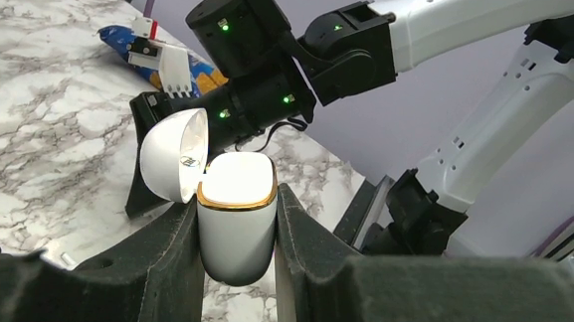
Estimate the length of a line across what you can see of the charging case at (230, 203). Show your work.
Actual span ≈ 5.1 cm
Endpoints: (169, 116), (270, 260)
Apparent span = sqrt((270 - 169)^2 + (260 - 116)^2) = 176 px
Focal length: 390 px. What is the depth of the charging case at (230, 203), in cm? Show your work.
Depth = focal length * actual span / apparent span = 390 * 5.1 / 176 = 11.3 cm
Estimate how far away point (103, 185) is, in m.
0.43
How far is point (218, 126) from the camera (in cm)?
35.2
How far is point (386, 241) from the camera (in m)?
0.52
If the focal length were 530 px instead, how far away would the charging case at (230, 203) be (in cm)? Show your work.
Depth = focal length * actual span / apparent span = 530 * 5.1 / 176 = 15.4 cm
